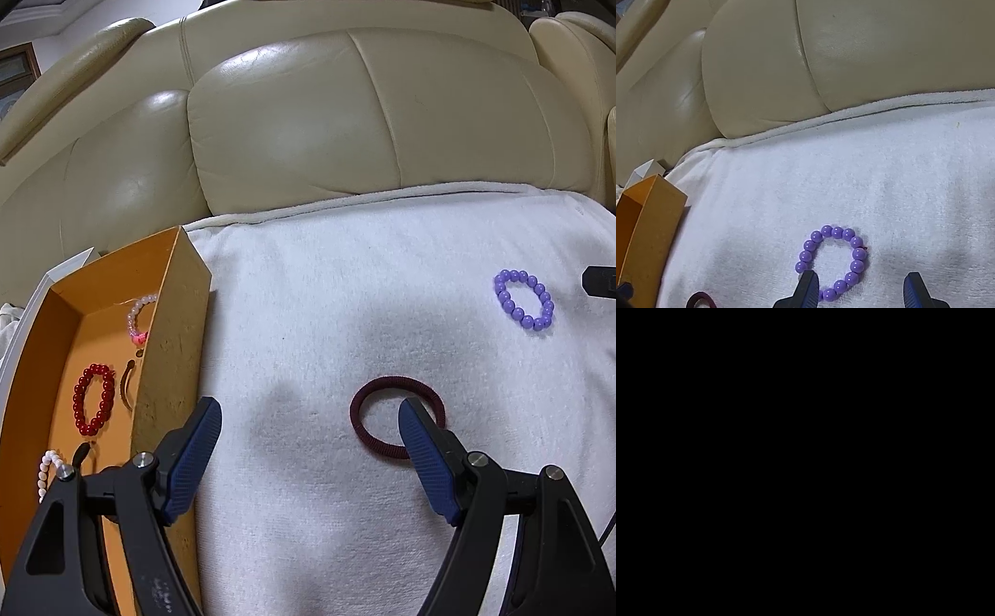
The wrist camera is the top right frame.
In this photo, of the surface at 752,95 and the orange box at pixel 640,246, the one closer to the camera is the orange box at pixel 640,246.
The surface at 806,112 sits 333 mm from the camera.
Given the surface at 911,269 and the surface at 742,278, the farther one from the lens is the surface at 742,278.
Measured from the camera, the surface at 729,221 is 274 mm away.
